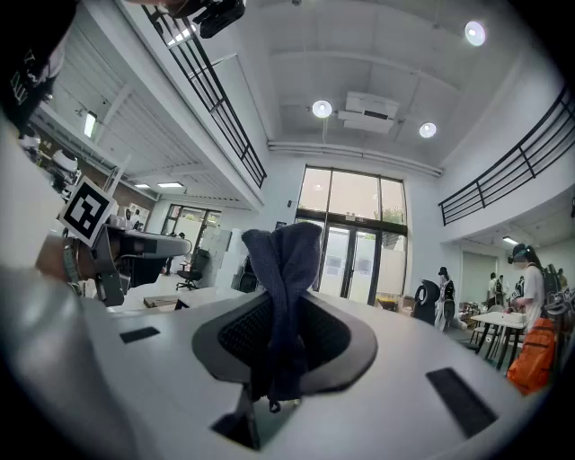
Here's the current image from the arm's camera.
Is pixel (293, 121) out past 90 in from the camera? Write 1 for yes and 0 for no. 1
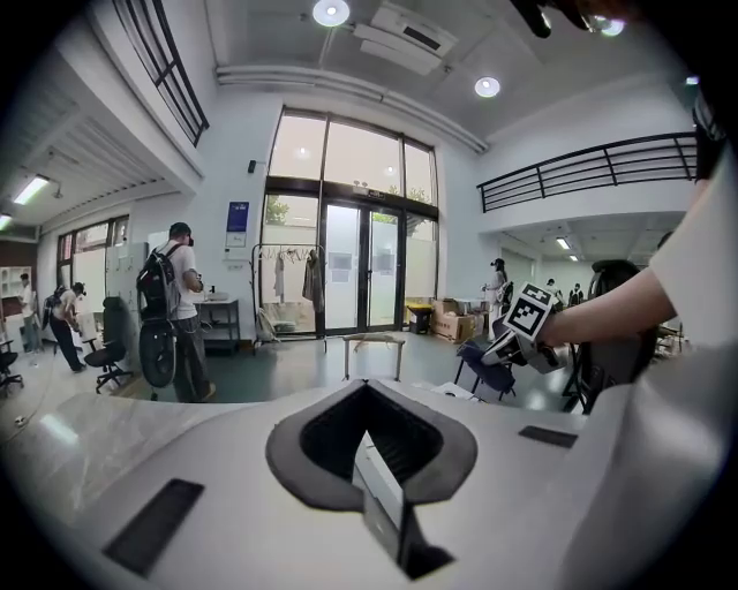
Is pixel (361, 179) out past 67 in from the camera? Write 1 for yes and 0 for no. 1
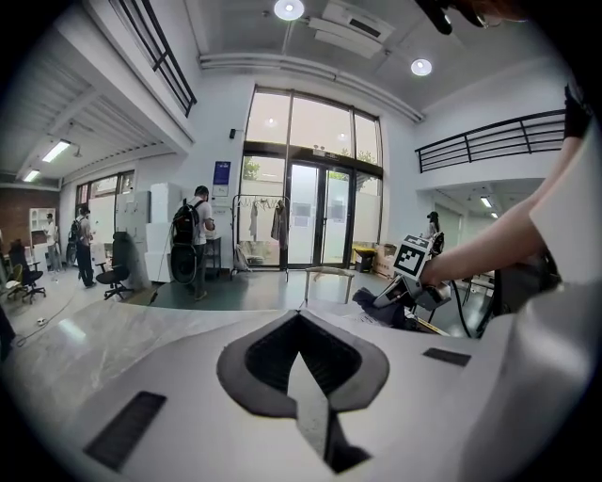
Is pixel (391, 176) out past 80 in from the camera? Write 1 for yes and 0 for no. 1
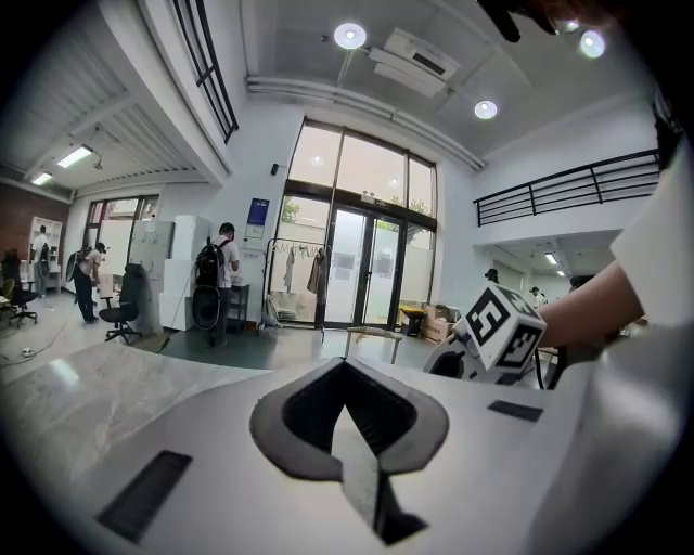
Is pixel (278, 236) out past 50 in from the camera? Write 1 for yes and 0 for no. 1
